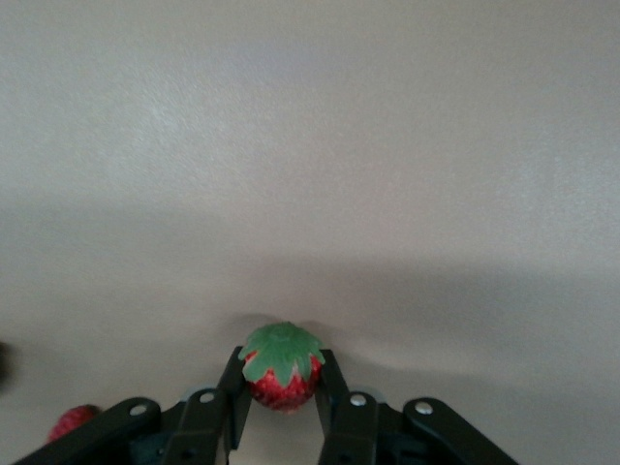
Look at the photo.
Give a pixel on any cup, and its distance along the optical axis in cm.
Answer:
No cup in view, so I can't say.
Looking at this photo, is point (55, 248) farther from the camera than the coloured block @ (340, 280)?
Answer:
I don't see any coloured block in this image.
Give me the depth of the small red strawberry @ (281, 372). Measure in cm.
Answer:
13.3 centimeters
